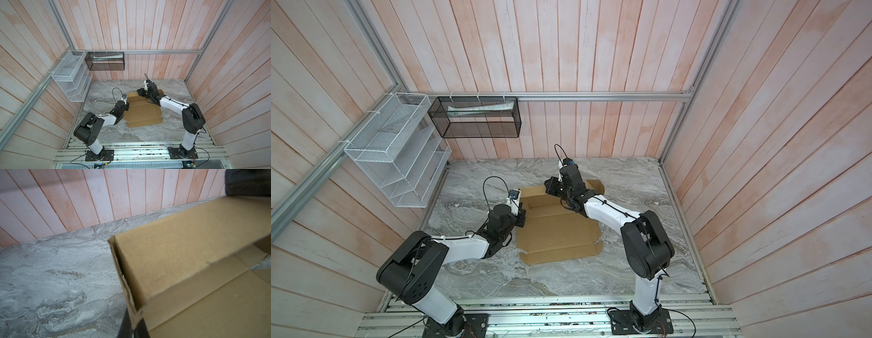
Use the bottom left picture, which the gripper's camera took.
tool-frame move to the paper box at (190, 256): right: 3 cm / up: 6 cm / back: 1 cm
